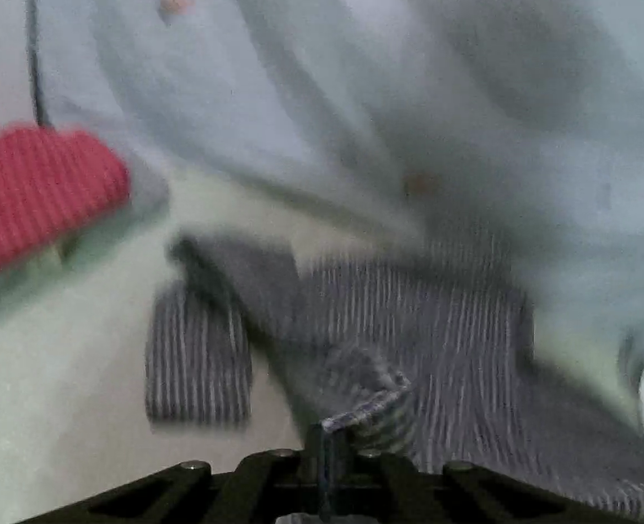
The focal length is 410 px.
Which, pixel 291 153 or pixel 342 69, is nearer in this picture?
pixel 342 69

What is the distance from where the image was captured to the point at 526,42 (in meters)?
0.42

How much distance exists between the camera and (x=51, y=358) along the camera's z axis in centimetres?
33.4

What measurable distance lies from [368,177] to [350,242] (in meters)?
0.10

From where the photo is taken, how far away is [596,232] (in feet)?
1.73

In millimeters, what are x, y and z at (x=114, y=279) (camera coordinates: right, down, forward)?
(-239, 13, 433)

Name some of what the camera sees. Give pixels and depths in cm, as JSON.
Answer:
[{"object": "dark checked cotton shirt", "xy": [417, 334], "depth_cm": 47.2}, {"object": "pale green gridded bed sheet", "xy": [25, 393], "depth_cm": 29.7}]

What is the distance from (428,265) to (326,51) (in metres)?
0.33

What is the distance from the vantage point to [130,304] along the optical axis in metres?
0.41

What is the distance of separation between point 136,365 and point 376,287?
30.3 cm

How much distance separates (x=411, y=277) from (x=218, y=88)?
1.321 ft

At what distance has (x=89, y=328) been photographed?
374 millimetres

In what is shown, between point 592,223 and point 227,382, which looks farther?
point 592,223

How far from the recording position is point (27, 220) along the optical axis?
0.36m

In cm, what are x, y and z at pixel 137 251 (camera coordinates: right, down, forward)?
(-22.8, -1.9, 47.6)

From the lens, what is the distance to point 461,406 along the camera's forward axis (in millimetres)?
399

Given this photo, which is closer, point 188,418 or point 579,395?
point 188,418

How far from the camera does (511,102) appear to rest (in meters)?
0.48
